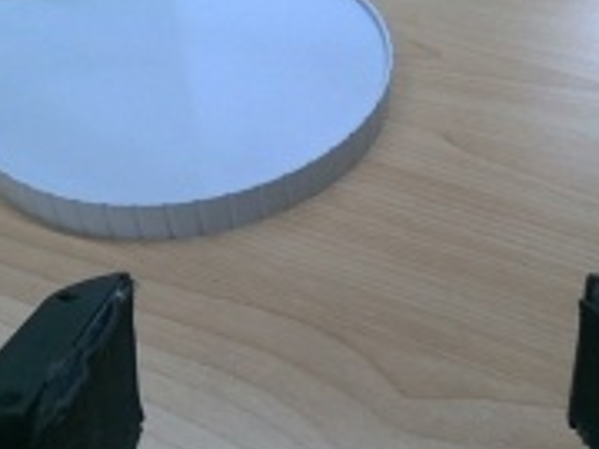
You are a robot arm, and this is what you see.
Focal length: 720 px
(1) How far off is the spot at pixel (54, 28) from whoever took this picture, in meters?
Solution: 0.310 meters
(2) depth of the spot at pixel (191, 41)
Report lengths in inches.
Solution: 11.8 inches
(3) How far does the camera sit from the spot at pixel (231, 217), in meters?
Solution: 0.241 meters
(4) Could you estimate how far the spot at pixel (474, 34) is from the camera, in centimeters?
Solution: 31.7 centimeters
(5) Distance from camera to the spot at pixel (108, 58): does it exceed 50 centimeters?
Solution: nope
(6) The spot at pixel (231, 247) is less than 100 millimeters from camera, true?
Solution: nope
